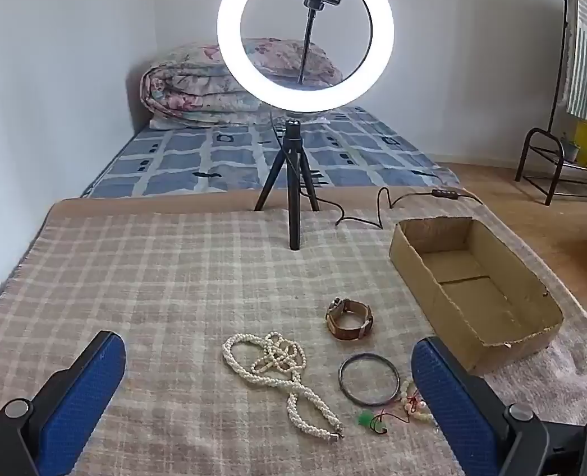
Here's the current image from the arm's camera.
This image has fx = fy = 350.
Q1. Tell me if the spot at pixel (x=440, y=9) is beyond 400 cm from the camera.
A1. no

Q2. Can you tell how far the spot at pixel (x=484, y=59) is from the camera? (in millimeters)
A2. 1655 mm

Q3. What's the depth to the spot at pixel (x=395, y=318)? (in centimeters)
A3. 43.1 cm

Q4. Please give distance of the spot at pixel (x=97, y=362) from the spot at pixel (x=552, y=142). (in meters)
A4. 2.616 m

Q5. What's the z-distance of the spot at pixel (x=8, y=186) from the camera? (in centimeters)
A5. 44.5 cm

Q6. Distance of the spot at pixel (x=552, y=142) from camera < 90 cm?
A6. no

